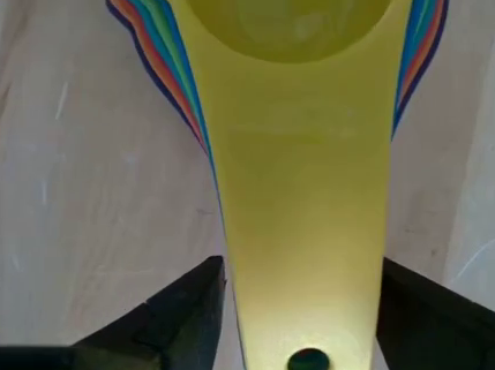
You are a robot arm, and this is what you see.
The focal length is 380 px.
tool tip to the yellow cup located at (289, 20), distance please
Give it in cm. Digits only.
7.1
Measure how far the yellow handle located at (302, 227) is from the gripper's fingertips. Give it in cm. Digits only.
4.3
